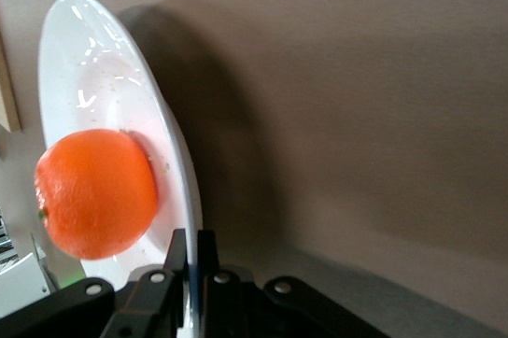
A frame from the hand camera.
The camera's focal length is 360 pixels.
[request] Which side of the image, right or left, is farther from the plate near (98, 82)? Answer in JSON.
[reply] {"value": "right"}
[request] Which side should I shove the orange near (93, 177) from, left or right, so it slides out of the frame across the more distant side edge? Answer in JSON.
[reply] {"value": "left"}
